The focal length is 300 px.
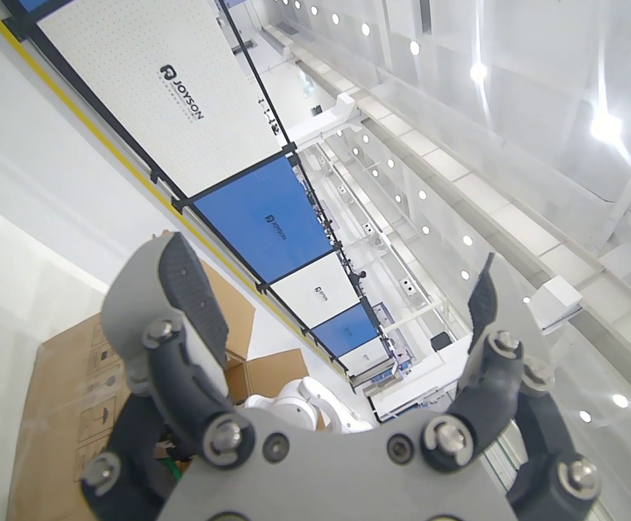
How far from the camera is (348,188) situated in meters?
7.637

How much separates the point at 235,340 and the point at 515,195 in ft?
21.713

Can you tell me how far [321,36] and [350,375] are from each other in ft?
30.144

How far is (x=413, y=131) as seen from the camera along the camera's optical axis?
22.559ft

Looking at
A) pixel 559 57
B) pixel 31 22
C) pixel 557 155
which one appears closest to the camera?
pixel 31 22

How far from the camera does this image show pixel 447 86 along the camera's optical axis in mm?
5593

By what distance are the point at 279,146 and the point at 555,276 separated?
516.1 centimetres

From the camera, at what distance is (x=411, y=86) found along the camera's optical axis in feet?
20.901

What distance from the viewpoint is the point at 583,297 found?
14.485ft

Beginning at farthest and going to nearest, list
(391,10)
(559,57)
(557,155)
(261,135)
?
(391,10)
(557,155)
(559,57)
(261,135)

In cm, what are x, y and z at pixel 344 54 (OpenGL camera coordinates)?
(77.2, 567.6, -764.9)

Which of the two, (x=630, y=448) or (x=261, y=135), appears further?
(x=630, y=448)

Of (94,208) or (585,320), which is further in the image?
(585,320)

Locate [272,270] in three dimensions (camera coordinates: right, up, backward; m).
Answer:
(-0.499, -0.118, -3.580)

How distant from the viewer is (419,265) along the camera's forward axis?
7.251 meters

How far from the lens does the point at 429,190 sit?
685.9 cm

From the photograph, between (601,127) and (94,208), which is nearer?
(94,208)

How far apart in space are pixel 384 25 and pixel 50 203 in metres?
7.346

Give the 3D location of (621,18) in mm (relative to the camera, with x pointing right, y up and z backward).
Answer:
(3633, 2871, -2681)

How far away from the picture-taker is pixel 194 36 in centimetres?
184.2

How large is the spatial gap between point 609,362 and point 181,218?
6.547 meters

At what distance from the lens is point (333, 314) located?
4620 mm

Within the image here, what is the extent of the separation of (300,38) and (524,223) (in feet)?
26.488
